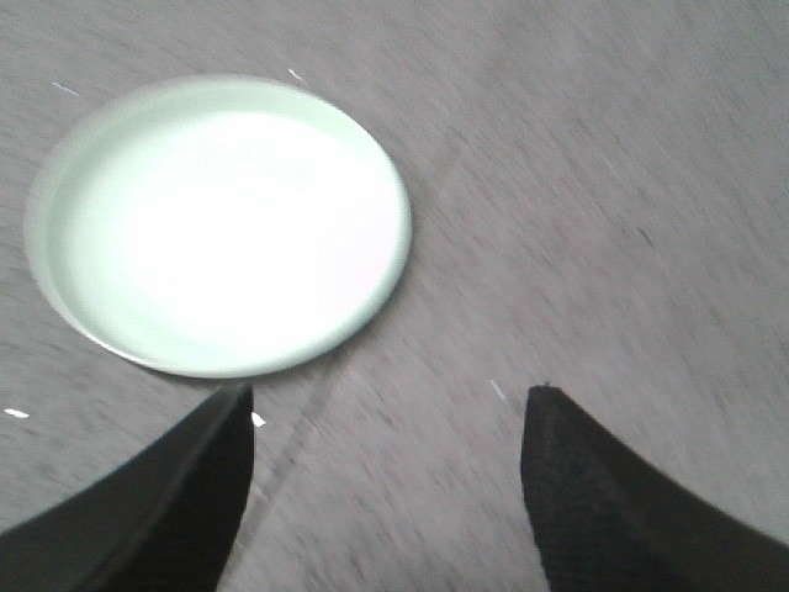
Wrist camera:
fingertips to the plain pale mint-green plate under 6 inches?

No

